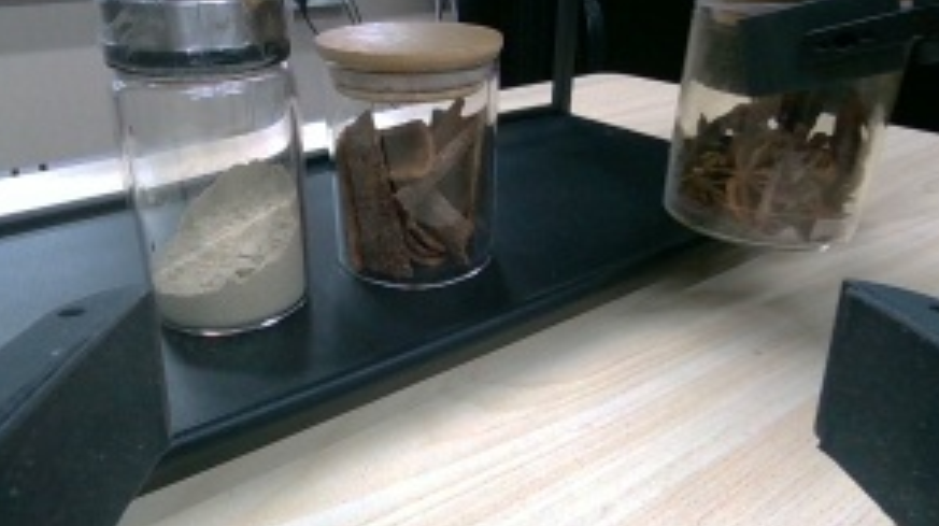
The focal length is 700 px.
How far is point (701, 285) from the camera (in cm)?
28.3
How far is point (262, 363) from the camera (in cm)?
22.1
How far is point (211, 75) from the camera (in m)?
0.198
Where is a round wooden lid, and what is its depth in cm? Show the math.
Location: (424, 46)
Edges: (317, 48), (498, 48)
Span in the image = 498 - 317 = 181 px
Physical span ≈ 6.1 cm
Distance = focal length × physical span / span in the image = 700 × 6.1 / 181 = 23.6 cm
